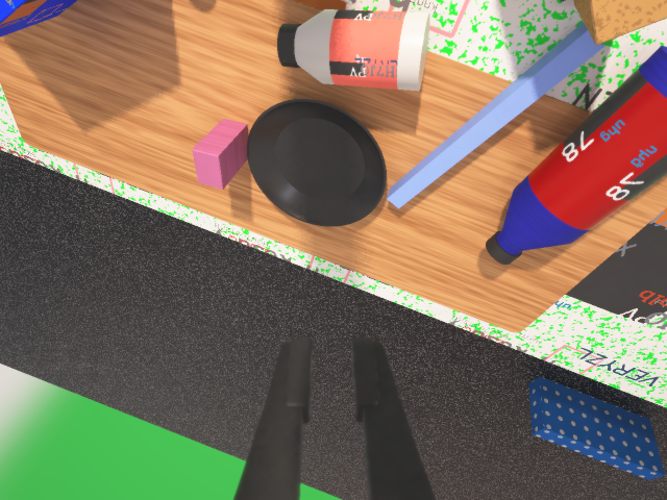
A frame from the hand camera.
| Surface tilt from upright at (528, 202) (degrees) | 33 |
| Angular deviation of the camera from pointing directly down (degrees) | 47 |
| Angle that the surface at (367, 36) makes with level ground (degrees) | 37 |
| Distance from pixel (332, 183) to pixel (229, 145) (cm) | 11 |
